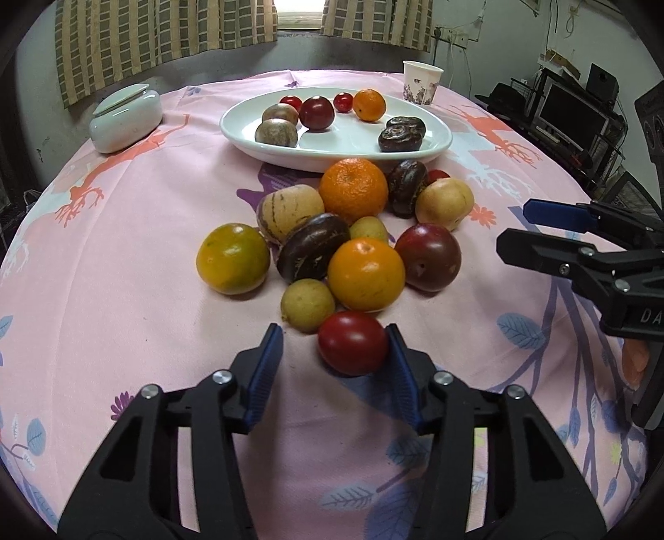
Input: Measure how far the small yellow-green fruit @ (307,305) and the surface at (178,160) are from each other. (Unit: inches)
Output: 9.2 inches.
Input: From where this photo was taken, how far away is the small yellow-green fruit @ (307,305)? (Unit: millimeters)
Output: 115 millimeters.
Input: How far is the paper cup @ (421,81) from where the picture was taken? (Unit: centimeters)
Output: 33.0 centimeters.
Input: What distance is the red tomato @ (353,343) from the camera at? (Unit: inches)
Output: 4.0 inches.
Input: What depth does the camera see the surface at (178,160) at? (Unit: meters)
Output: 0.227 meters.
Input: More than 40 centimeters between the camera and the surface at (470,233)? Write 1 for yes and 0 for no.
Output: 0
